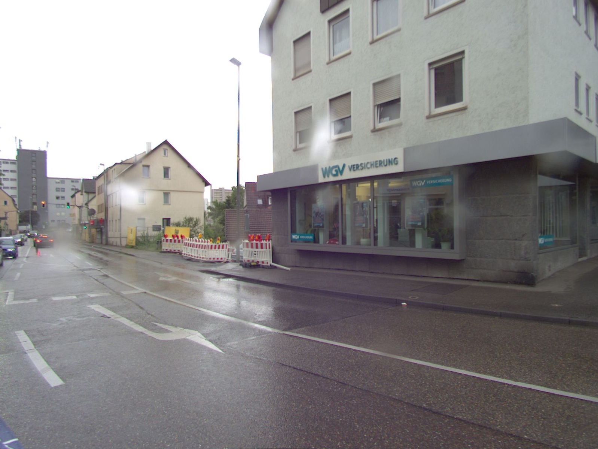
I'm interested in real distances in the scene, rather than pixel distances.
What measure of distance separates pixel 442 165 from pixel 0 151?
26.2 m

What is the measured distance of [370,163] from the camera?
11387 mm

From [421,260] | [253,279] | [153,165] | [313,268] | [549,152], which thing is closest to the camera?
[549,152]

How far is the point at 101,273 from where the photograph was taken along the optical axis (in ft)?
50.1

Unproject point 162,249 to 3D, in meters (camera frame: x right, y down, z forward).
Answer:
(-11.06, 1.97, 29.40)

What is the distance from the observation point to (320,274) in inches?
502

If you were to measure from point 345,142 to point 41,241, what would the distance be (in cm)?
4346

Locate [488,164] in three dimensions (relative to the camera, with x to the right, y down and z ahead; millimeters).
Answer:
(4674, -1442, 9545)

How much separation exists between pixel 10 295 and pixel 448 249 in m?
11.8

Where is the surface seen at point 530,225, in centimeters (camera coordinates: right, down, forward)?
(531, 2, 895)

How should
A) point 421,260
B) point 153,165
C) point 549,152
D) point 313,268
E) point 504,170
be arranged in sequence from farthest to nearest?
point 153,165 → point 313,268 → point 421,260 → point 504,170 → point 549,152

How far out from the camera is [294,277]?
12.4 m

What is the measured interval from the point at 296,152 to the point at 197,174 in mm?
31544

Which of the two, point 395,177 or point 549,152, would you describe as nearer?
point 549,152

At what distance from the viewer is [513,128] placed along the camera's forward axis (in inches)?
340

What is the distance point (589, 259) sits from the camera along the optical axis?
12.5 meters

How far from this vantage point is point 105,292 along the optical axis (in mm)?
10177

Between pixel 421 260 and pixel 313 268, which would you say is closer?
pixel 421 260

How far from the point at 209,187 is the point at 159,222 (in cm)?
733

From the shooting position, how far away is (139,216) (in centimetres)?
4003

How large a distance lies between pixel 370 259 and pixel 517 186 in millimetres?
4613

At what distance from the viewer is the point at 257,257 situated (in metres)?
15.6

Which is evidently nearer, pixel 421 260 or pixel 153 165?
pixel 421 260
